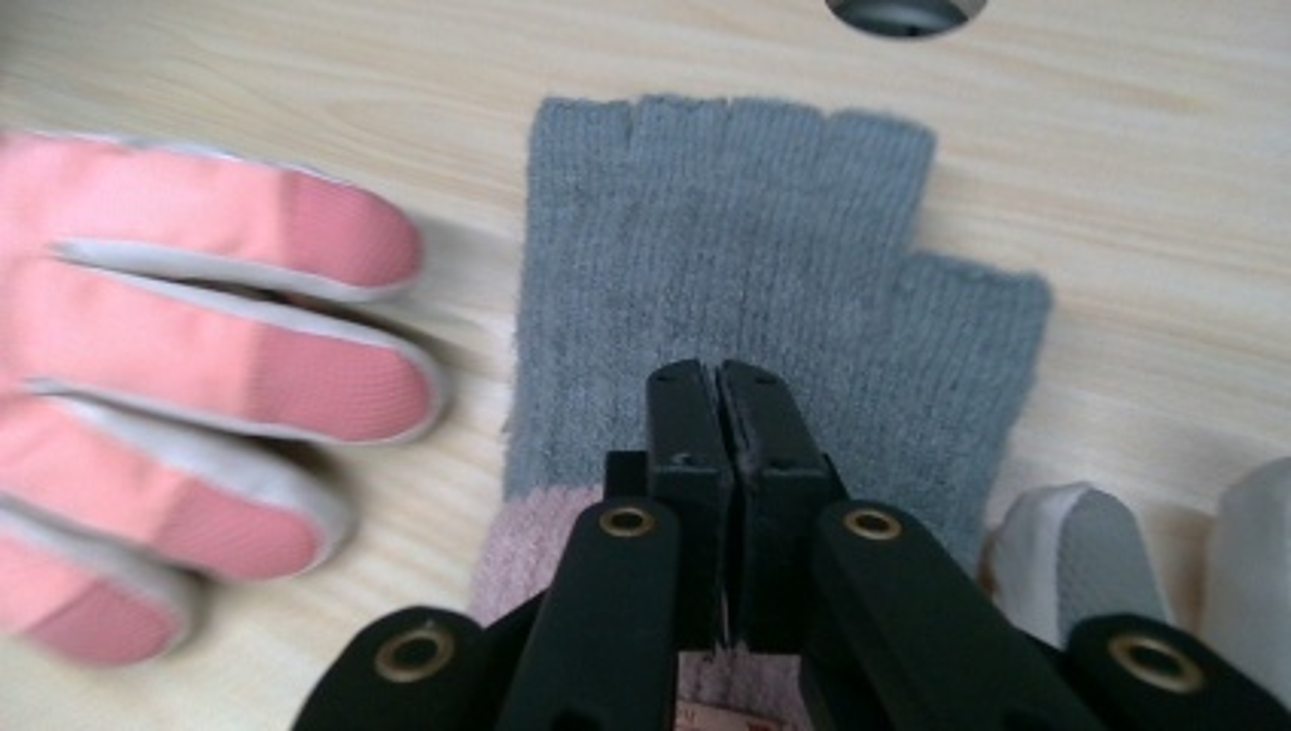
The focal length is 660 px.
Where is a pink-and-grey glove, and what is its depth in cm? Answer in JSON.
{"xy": [159, 367], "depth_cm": 13.4}
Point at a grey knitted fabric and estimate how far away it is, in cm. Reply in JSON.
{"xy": [723, 208], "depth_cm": 14.5}
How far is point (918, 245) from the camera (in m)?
0.17
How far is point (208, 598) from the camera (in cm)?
15.0
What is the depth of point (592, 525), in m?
0.07
